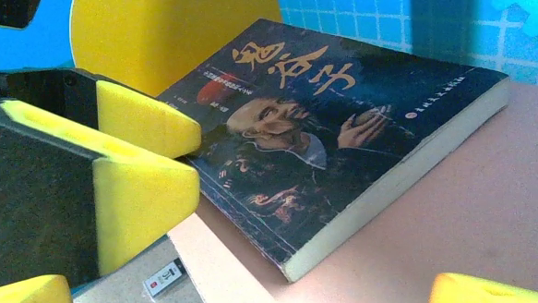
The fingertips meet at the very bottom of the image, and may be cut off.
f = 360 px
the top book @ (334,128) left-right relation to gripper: Right
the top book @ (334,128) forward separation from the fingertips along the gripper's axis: 10 cm
